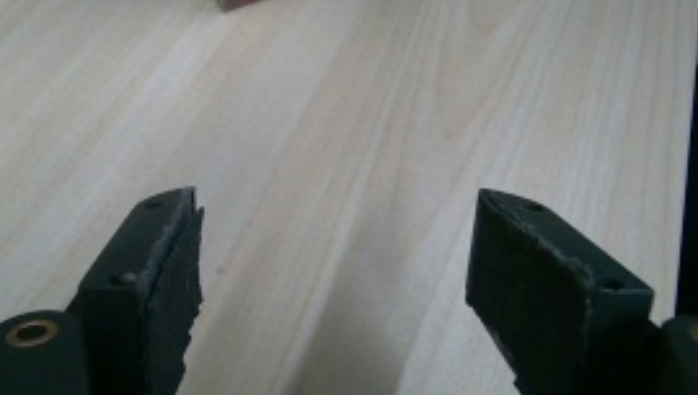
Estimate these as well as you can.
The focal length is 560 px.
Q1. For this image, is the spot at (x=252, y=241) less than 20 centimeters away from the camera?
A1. Yep

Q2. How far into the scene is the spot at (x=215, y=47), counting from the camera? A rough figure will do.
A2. About 15 centimeters

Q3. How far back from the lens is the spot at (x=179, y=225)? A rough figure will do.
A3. About 8 centimeters

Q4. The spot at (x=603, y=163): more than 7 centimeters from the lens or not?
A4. Yep

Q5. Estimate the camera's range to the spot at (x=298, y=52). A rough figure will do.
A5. About 16 centimeters

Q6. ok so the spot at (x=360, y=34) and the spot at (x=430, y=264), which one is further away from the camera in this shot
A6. The spot at (x=360, y=34)

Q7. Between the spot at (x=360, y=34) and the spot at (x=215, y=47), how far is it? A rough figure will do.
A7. About 4 centimeters

